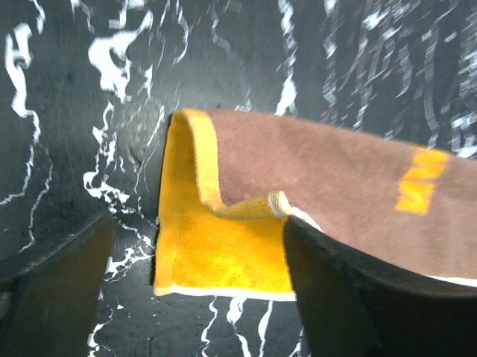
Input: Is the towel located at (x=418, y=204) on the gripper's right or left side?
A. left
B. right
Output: B
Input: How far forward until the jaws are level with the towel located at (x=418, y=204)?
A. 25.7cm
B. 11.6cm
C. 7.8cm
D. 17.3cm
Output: C
